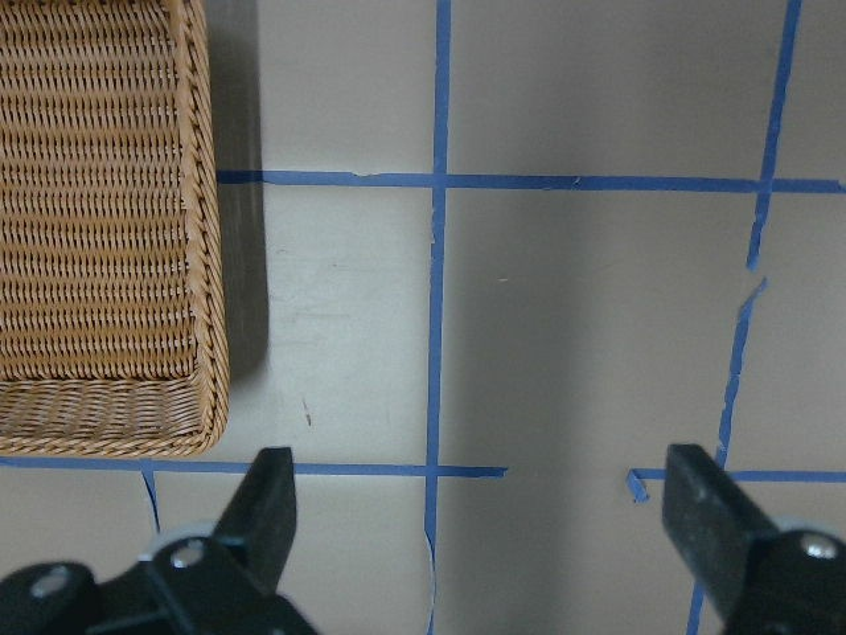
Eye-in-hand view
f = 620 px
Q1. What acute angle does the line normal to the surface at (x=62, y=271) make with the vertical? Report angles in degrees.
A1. 2

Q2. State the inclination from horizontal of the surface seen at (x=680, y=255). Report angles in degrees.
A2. 0

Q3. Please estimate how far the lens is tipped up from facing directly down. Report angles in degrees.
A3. 16

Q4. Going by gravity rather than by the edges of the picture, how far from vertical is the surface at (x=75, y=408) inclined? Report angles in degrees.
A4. 32

